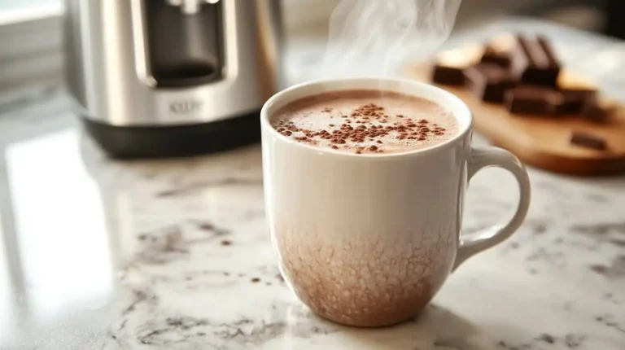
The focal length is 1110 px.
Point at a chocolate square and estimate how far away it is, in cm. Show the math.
Position in the image: (532, 100)
Edges: (505, 99), (559, 101)
Span in the image = √((559 - 505)² + (101 - 99)²) = 54 px
Actual span ≈ 3.4 cm
Depth = focal length · actual span / span in the image = 1110 · 3.4 / 54 = 69.9 cm
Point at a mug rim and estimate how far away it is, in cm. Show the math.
Position in the image: (368, 80)
Edges: (260, 114), (472, 119)
Span in the image = √((472 - 260)² + (119 - 114)²) = 212 px
Actual span ≈ 9.5 cm
Depth = focal length · actual span / span in the image = 1110 · 9.5 / 212 = 49.7 cm
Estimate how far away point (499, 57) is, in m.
0.763
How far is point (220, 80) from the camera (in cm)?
63.7
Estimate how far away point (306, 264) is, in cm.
49.2
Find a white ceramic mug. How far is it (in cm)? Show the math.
Position in the image: (375, 212)
Edges: (270, 231), (529, 185)
Span in the image = √((529 - 270)² + (231 - 185)²) = 263 px
Actual span ≈ 11.4 cm
Depth = focal length · actual span / span in the image = 1110 · 11.4 / 263 = 48.1 cm
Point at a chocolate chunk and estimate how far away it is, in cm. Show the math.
Position in the image: (489, 81)
Edges: (465, 76), (513, 86)
Span in the image = √((513 - 465)² + (86 - 76)²) = 49 px
Actual span ≈ 3.2 cm
Depth = focal length · actual span / span in the image = 1110 · 3.2 / 49 = 72.5 cm
